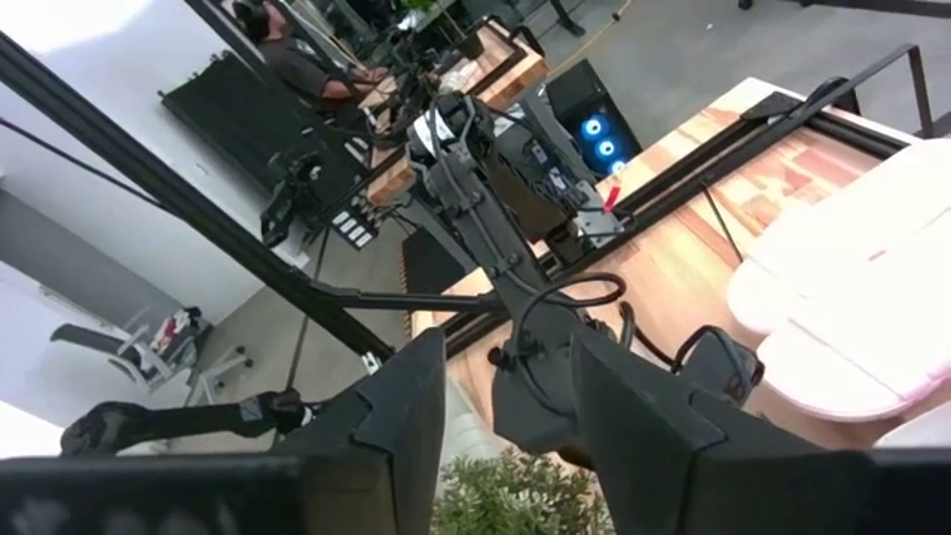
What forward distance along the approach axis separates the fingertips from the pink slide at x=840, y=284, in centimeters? 27.7 cm along the approach axis.
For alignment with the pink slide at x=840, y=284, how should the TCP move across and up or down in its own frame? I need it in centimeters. Move the gripper 29.8 cm right and 10.3 cm down.
